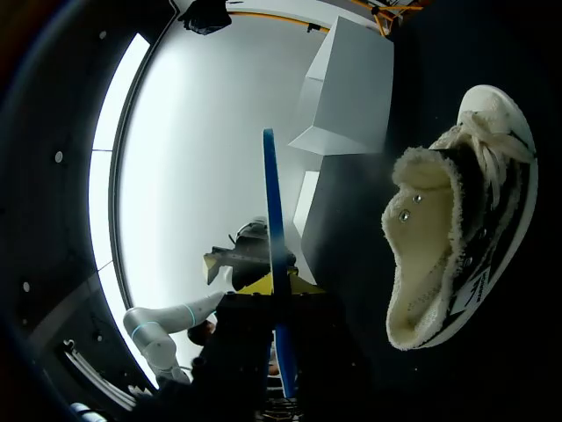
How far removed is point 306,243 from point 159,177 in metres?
1.47

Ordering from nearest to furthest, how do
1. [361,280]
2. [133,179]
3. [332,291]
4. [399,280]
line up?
[399,280] < [361,280] < [332,291] < [133,179]

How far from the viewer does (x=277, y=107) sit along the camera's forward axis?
1.35 m

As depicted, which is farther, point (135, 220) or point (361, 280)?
point (135, 220)

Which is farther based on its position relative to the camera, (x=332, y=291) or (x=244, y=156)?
(x=244, y=156)

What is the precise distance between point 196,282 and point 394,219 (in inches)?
75.69

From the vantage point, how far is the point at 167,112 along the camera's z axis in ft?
4.16

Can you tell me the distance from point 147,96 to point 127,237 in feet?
4.90

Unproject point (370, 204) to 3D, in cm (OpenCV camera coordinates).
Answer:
(16.0, -0.9, 31.1)

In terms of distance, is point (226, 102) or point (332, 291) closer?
point (332, 291)

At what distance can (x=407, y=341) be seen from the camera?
0.11 metres

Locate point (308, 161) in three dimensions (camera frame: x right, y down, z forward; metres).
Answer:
(0.214, -0.395, 1.478)

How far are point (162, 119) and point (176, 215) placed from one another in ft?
3.01

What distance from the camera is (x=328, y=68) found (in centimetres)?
24.4

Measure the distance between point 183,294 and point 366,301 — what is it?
198.3 cm

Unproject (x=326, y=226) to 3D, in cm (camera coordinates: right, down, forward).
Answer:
(12.1, 4.7, 50.5)

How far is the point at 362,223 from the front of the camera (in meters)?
0.33

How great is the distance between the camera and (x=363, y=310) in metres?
0.25

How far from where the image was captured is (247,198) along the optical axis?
150.4 cm

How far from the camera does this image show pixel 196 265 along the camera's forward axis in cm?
158.0

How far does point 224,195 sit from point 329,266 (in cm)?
124.3

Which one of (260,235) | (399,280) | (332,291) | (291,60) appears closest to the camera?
(399,280)

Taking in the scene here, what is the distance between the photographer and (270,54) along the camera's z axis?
1.19 m
